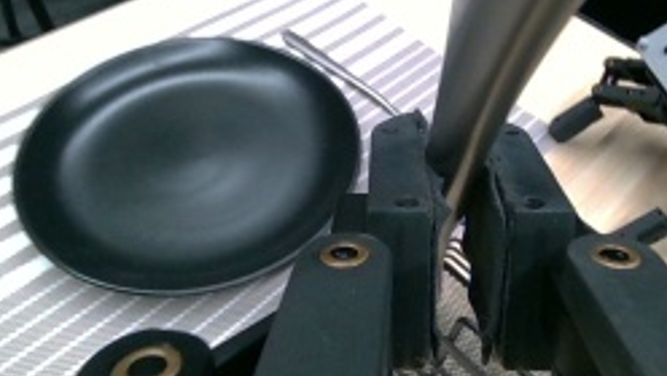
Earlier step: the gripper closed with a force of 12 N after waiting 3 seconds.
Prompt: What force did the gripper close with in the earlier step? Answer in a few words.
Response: 12 N

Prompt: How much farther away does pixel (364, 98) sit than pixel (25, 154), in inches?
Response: 2.7

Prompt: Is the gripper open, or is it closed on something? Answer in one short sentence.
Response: The gripper is mostly closed, with a shiny metal object between its fingers.

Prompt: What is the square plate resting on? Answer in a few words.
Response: The plate is round; it's on a striped placemat.

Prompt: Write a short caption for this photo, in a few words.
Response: Robot gripper at a table place setting

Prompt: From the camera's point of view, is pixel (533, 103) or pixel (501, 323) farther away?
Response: pixel (533, 103)

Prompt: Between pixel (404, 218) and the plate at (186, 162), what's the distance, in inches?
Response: 13.2

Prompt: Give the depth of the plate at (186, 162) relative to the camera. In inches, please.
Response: 15.6

